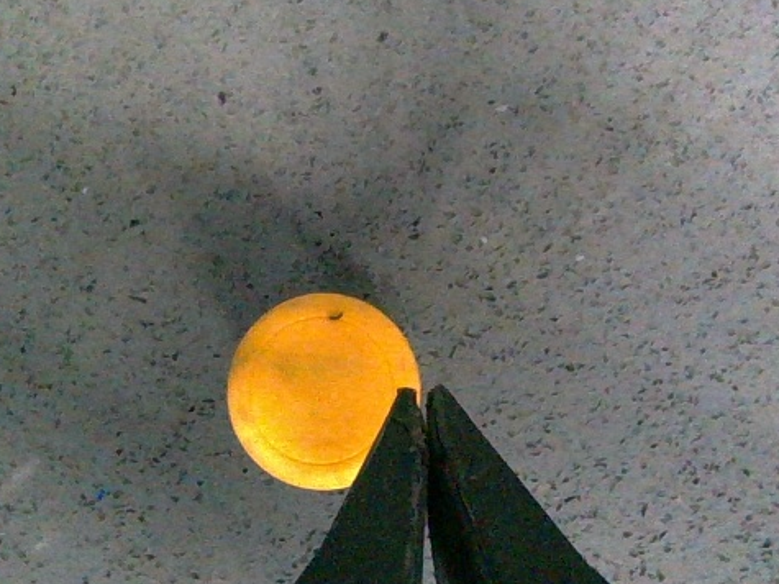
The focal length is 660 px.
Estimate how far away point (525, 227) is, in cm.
21.0
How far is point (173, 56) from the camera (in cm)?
22.4
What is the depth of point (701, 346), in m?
0.201
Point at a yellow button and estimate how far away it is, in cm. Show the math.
Location: (322, 366)
Opposite edges: (255, 460), (379, 312)
Apparent span = sqrt((379 - 255)^2 + (460 - 312)^2) = 193 px
Actual span: about 3.8 cm
Distance from the camera = focal length * actual span / apparent span = 660 * 3.8 / 193 = 13.0 cm
